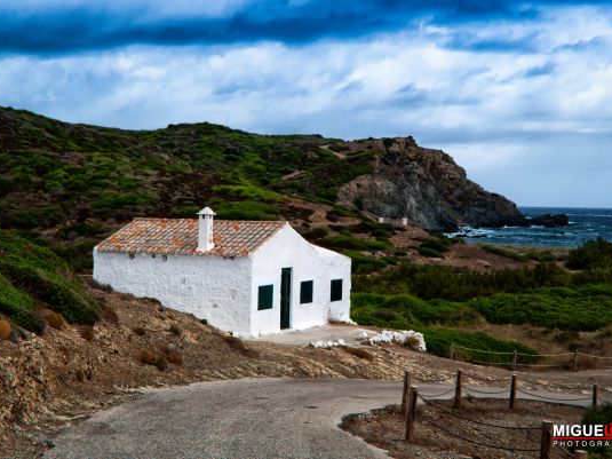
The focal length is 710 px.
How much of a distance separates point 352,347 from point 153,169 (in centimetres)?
5368

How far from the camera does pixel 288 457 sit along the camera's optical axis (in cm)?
1120

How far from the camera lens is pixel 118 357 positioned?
1714cm

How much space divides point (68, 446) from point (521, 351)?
2326cm

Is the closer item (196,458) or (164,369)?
(196,458)

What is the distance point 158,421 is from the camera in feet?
42.7

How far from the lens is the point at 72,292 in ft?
59.9

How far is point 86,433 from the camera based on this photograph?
39.5 ft

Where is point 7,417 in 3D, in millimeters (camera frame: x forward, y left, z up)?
(11872, 5020, -3154)

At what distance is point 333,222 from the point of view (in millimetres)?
66869

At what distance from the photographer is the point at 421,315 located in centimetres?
3602

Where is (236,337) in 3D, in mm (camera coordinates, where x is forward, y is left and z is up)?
(23896, 2363, -3642)

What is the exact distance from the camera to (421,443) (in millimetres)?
13401

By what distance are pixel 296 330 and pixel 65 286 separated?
10.8 meters

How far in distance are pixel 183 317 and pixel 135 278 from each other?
5273mm

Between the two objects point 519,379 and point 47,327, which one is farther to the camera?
point 519,379

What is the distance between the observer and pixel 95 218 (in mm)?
57479

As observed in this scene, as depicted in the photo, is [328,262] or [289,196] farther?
[289,196]

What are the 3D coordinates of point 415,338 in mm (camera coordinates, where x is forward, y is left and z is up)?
(27287, -4250, -4206)

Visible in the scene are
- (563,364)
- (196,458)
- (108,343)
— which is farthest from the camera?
(563,364)

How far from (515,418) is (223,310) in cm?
1125

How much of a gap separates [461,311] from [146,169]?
45381mm

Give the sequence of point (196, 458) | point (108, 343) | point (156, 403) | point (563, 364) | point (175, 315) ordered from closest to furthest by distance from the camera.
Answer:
point (196, 458), point (156, 403), point (108, 343), point (175, 315), point (563, 364)
